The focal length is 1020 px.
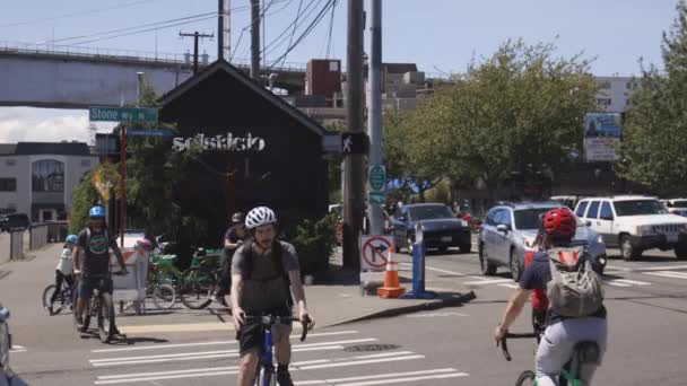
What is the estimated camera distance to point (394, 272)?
1852cm

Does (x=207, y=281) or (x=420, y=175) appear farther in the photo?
(x=420, y=175)

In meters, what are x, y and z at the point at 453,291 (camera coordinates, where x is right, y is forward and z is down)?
(2.07, 19.19, 1.86)

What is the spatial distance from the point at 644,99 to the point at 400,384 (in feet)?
110

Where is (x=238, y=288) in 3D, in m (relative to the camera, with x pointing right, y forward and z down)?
(-0.74, 7.22, 0.68)

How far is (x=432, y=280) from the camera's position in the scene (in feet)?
74.4

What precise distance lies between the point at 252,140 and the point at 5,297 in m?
6.79

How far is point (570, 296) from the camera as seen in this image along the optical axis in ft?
19.4

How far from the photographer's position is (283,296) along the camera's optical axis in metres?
7.34

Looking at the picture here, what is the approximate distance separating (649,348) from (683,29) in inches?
1210

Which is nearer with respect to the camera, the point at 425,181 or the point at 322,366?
the point at 322,366

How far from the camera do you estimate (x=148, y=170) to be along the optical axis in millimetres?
22172

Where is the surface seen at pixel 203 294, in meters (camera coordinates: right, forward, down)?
(-2.57, 18.80, 1.86)

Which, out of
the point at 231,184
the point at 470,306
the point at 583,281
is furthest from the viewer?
the point at 231,184

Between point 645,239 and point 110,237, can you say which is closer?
point 110,237

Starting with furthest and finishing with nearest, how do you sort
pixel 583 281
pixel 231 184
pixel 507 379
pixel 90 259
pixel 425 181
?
pixel 425 181
pixel 231 184
pixel 90 259
pixel 507 379
pixel 583 281

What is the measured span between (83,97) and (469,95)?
78.5 ft

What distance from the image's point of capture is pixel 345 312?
55.1 feet

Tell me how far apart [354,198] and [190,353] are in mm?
11503

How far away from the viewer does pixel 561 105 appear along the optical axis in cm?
5125

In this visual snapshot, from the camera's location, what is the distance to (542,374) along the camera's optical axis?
241 inches

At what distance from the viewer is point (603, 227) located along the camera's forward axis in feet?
92.9

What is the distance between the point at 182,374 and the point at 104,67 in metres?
55.3
